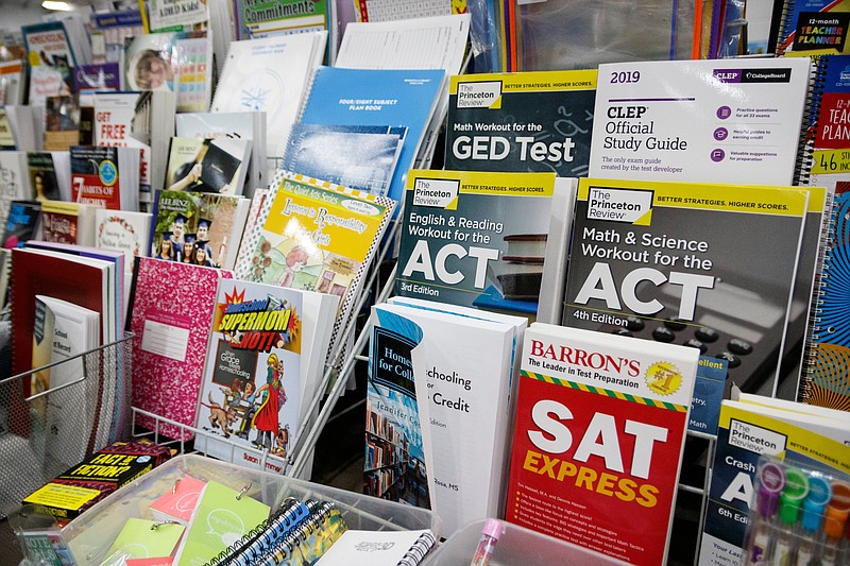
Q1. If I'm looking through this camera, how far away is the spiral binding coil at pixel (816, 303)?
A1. 0.735m

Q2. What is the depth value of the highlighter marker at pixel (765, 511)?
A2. 0.549m

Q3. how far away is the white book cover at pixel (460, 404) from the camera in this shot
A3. 0.743m

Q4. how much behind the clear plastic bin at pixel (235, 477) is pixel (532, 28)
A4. 0.175m

